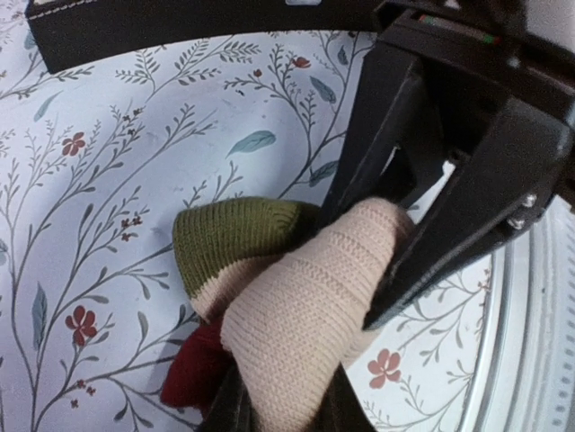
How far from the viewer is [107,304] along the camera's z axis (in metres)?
0.11

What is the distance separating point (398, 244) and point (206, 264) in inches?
2.42

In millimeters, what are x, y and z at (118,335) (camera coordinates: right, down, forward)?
(-66, 49, 103)

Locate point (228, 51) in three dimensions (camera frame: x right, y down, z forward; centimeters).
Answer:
(-3.5, -9.9, 17.1)

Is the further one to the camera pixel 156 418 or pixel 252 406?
pixel 156 418

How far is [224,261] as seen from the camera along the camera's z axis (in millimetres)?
102

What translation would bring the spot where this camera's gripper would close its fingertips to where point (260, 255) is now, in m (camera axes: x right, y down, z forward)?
(-0.009, -0.037, 0.014)

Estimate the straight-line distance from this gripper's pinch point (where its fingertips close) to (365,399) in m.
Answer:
0.05

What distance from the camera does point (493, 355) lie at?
134mm

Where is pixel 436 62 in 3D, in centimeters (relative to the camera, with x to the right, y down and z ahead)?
(4.4, -4.3, 7.4)

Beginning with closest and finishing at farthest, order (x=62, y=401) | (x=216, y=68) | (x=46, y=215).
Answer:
1. (x=62, y=401)
2. (x=46, y=215)
3. (x=216, y=68)

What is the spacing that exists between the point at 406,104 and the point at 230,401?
0.09 meters

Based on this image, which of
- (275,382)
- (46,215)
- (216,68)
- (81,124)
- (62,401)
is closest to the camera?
(275,382)

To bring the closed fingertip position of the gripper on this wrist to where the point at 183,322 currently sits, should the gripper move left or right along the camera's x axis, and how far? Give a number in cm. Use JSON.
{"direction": "left", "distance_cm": 4.0}

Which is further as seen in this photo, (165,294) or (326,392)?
(165,294)

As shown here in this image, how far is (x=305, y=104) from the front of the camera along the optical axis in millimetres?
166

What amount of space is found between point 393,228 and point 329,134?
0.09 metres

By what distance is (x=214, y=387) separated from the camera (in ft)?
0.28

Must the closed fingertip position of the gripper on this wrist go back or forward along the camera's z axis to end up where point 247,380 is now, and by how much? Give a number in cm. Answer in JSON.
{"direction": "back", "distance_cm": 2.7}

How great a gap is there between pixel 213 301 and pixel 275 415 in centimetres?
4.7

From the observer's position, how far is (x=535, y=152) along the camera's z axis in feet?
0.18

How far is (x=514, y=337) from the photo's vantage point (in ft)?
0.46

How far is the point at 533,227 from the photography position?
0.18 metres

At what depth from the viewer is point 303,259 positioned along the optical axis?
8.2 centimetres

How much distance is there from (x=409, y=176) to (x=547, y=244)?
0.17 metres

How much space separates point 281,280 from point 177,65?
145mm

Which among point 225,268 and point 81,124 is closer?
point 225,268
